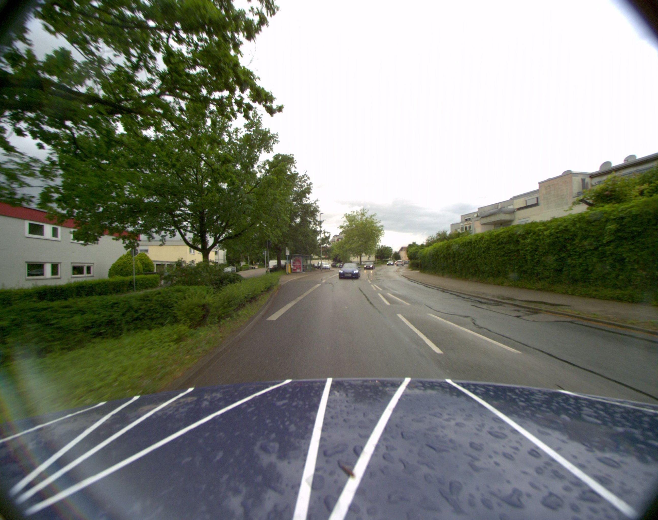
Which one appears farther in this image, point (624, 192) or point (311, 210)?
point (311, 210)

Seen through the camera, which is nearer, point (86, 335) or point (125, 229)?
point (86, 335)

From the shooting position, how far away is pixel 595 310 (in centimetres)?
706

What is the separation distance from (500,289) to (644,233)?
5567 millimetres

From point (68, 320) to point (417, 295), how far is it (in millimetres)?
11436

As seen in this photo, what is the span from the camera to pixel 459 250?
16981 mm

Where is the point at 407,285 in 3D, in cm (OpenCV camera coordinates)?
(531, 156, 1593)

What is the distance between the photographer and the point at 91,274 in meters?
19.4

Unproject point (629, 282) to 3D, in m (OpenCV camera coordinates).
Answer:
(9.70, 0.64, 7.50)

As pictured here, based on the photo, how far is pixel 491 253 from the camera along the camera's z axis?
13.4 m

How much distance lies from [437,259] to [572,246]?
13.8m

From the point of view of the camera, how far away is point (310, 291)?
1290 centimetres

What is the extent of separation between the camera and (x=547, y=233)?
9.90 metres

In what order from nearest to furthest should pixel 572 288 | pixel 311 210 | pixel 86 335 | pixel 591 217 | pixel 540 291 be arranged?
pixel 86 335, pixel 591 217, pixel 572 288, pixel 540 291, pixel 311 210

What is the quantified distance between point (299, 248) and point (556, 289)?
2909 centimetres

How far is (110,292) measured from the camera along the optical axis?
14796mm

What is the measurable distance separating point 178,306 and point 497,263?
15235 mm

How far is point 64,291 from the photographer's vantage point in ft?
38.1

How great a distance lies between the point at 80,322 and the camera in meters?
4.13

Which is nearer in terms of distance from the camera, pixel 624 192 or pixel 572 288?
pixel 572 288

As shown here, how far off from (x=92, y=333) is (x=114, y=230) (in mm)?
11604

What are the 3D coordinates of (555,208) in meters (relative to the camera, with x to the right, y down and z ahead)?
(21.86, -5.20, 22.42)

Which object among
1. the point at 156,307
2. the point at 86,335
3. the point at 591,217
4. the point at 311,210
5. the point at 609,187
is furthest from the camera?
the point at 311,210
